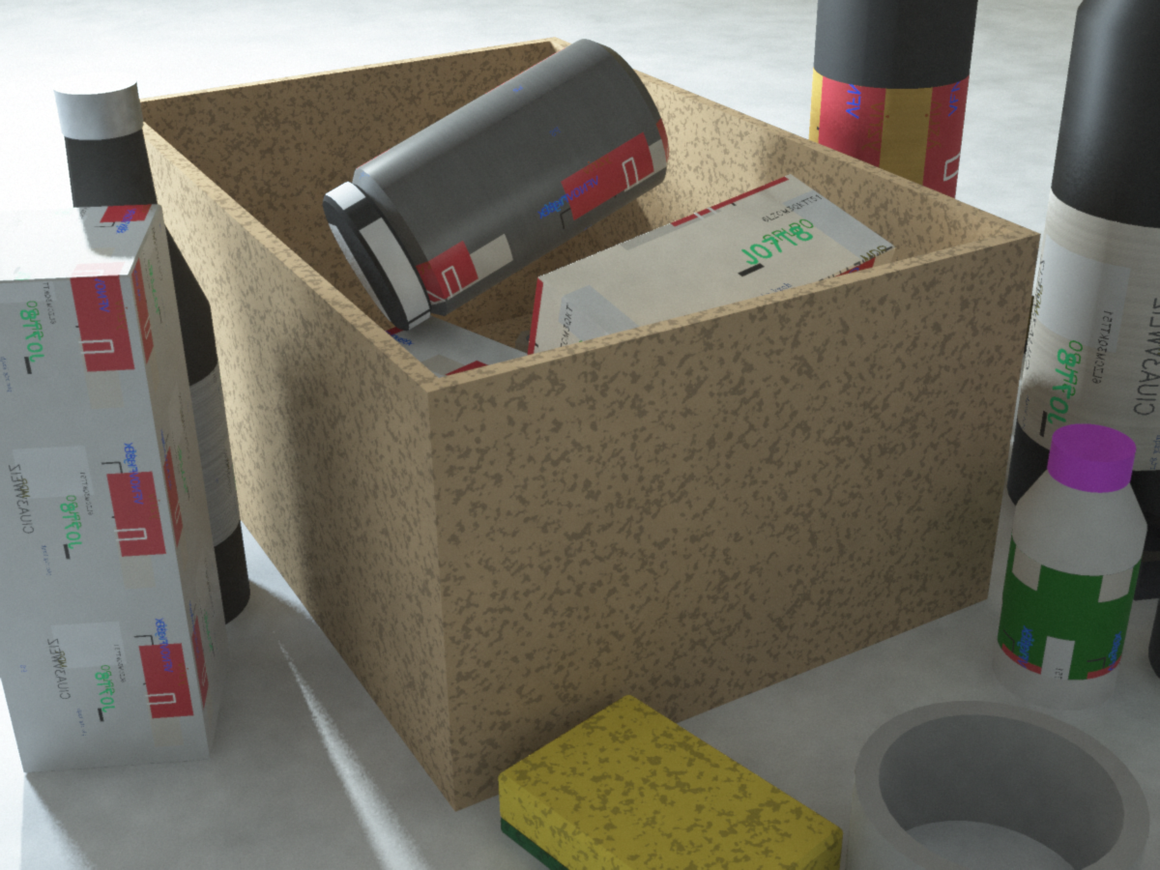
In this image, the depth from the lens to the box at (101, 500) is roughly 50.3 cm.
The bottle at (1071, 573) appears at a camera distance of 55.2 cm.
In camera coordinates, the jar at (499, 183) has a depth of 63.2 cm.
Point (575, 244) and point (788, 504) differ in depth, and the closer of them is point (788, 504).
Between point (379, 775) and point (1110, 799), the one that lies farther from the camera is point (379, 775).
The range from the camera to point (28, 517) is 50.3 cm.
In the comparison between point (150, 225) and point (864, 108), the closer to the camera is point (150, 225).
